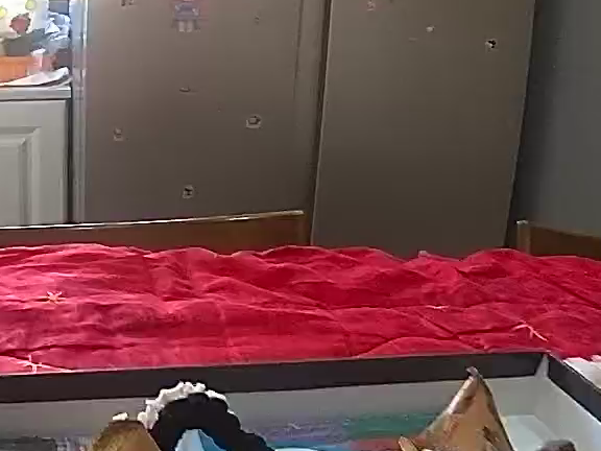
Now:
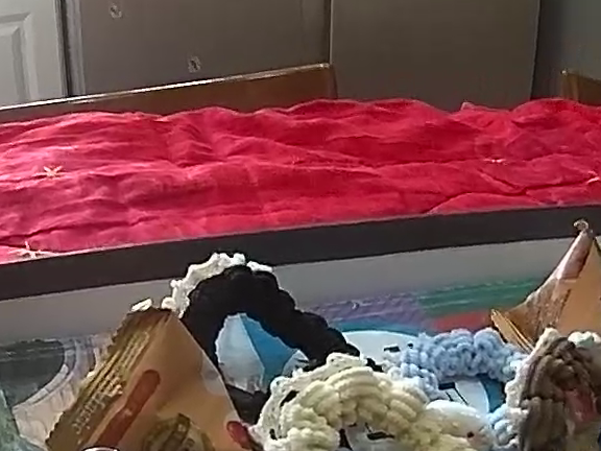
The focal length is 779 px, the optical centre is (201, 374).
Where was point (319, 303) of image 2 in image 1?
[262, 424]
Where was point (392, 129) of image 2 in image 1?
[349, 276]
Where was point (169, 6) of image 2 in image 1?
[169, 135]
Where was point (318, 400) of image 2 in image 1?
out of view
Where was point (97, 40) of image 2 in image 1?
[100, 161]
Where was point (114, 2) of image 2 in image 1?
[118, 127]
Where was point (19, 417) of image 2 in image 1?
out of view
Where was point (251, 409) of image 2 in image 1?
out of view
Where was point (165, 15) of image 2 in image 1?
[164, 142]
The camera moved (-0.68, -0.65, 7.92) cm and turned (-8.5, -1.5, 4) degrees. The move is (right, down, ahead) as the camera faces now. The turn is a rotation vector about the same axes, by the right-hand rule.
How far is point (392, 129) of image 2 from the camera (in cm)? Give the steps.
In image 1: (349, 276)
Lens distortion: too large to triangulate
Estimated depth ≈ 50.3 cm
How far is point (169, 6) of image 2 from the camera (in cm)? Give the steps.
In image 1: (169, 135)
Lens distortion: too large to triangulate
Estimated depth ≈ 122.9 cm
